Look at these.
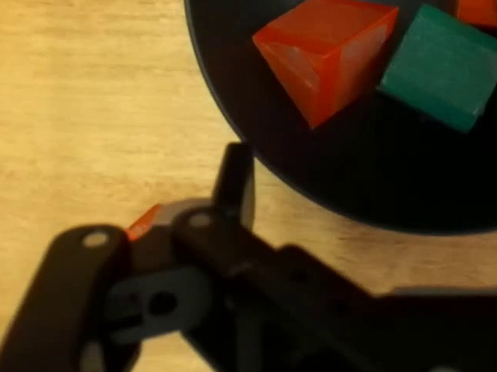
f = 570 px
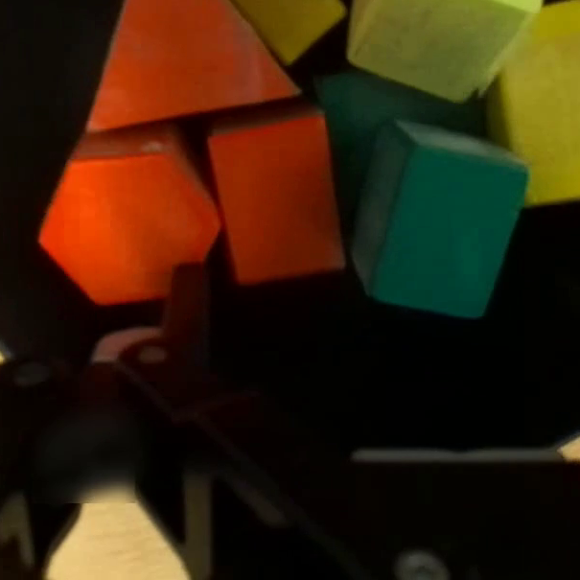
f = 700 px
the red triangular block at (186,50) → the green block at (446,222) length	6.4 centimeters
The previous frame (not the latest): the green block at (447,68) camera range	22.1 centimeters
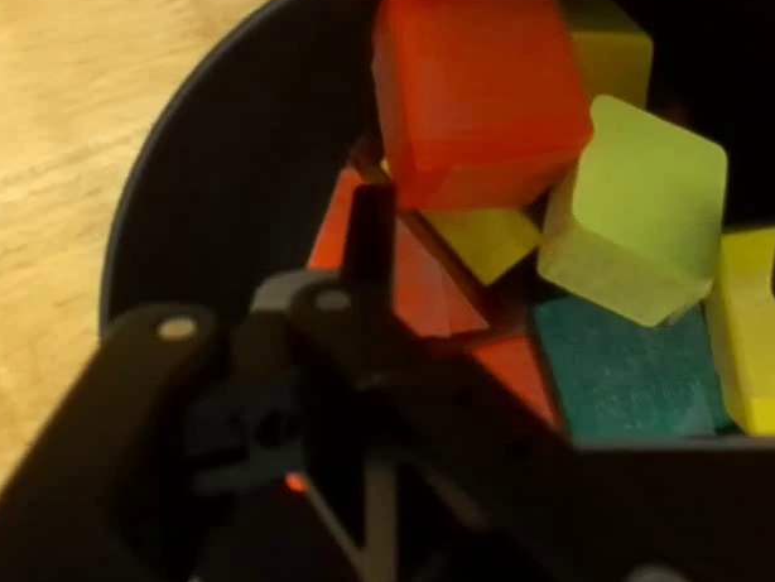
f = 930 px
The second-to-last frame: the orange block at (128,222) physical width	3.9 centimeters
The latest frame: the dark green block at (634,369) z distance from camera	20.8 centimeters
